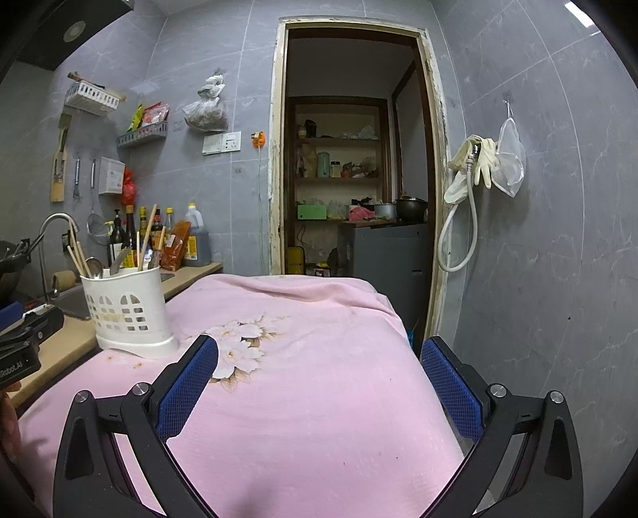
> Of pixel (x=301, y=78) and pixel (x=488, y=254), which one is farther from the camera?
The more distant is pixel (x=301, y=78).
> depth of pixel (x=215, y=218)
Maybe 37.2 inches.
> Determine whether pixel (x=420, y=383) or pixel (x=186, y=377) is closer to the camera.
Pixel (x=186, y=377), I think.
> Work out how much farther pixel (x=241, y=323) lies from the camera than pixel (x=170, y=328) does.
By about 4.0 inches.
> Kindly provide the distance between pixel (x=420, y=383) and pixel (x=215, y=218).
Somewhere around 37.3 inches.
